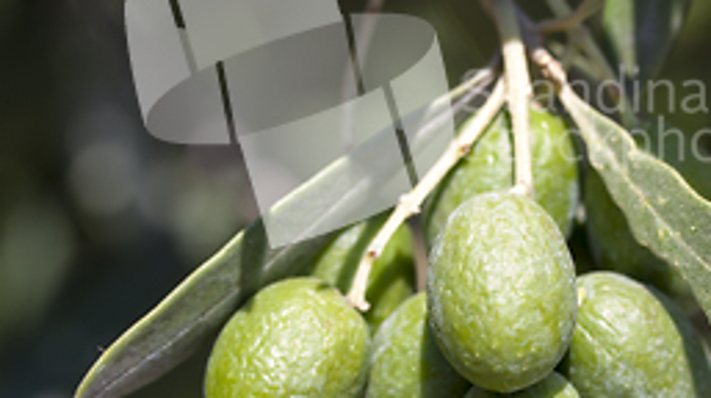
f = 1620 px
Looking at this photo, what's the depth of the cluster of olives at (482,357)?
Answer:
16.5 centimetres.
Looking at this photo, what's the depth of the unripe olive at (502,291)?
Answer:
16.4 centimetres.
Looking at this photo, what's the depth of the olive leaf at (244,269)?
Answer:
18.3 centimetres.
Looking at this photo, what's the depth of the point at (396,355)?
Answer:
18.1 centimetres.
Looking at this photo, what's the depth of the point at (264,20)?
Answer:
25.7 centimetres.
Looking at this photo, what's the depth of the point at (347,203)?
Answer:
18.8 centimetres.
